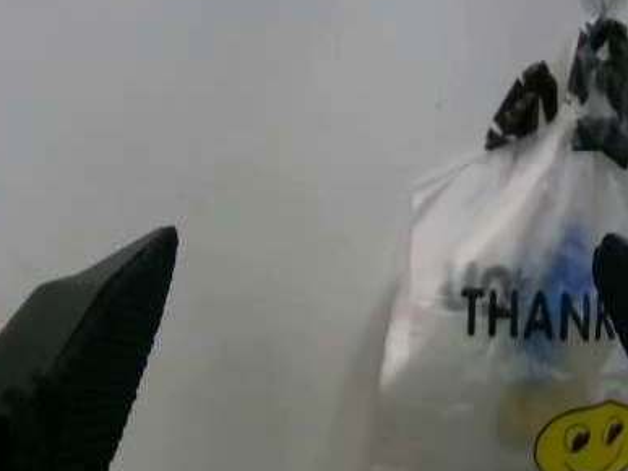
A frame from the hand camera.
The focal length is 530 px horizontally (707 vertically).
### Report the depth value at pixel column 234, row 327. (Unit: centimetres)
44.9 cm

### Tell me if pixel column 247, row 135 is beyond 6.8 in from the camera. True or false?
True

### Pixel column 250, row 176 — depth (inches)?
16.7 in

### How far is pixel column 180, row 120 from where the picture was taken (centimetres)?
41.2 cm

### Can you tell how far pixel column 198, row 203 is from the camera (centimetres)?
42.6 cm

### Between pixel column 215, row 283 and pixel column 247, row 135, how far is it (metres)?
0.096 m

